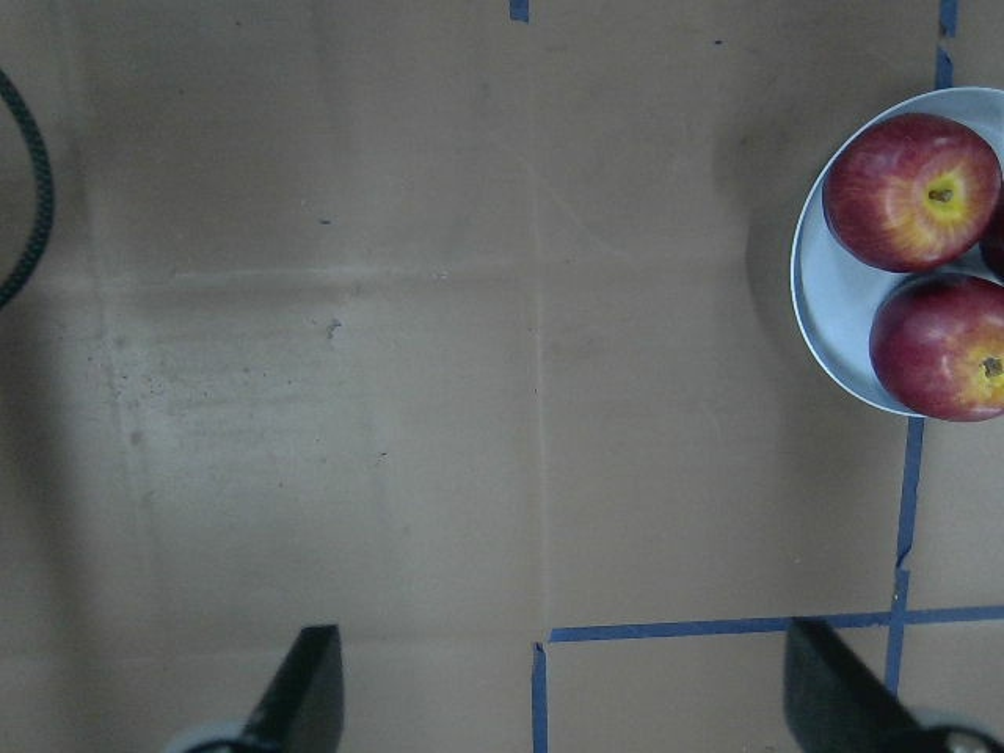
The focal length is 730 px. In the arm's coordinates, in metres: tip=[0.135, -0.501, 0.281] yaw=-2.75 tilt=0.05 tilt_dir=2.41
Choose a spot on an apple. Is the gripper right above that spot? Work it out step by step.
Apple: at (912, 192)
Where the gripper would land: (517, 404)
Offset right in the picture ~ 0.188 m
Offset up in the picture ~ 0.112 m
Picture right, in the arm's axes = (cos(yaw), sin(yaw)) = (cos(-2.75), sin(-2.75)) = (-0.924, -0.382)
Picture up, in the arm's axes = (-sin(yaw), cos(yaw)) = (0.382, -0.924)
Move = offset right * picture right + offset up * picture up = 0.188 * (-0.924, -0.382) + 0.112 * (0.382, -0.924) = (-0.131, -0.175) m
Goal = tip + move = (0.135, -0.501) + (-0.131, -0.175) = (0.004, -0.676) m
Length of the move = sqrt((-0.131)**2 + (-0.175)**2) = 0.219 m
Lined up (within 0.02 m)? 0.219 >= 0.02, so no
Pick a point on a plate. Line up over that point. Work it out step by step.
Plate: at (838, 291)
Where the gripper would land: (517, 404)
Offset right in the picture ~ 0.185 m
Offset up in the picture ~ 0.063 m
Picture right, in the arm's axes = (cos(yaw), sin(yaw)) = (cos(-2.75), sin(-2.75)) = (-0.924, -0.382)
Picture up, in the arm's axes = (-sin(yaw), cos(yaw)) = (0.382, -0.924)
Move = offset right * picture right + offset up * picture up = 0.185 * (-0.924, -0.382) + 0.063 * (0.382, -0.924) = (-0.147, -0.129) m
Goal = tip + move = (0.135, -0.501) + (-0.147, -0.129) = (-0.012, -0.630) m
Length of the move = sqrt((-0.147)**2 + (-0.129)**2) = 0.196 m
Lined up to begin with (within 0.02 m)? 0.196 >= 0.02, so no
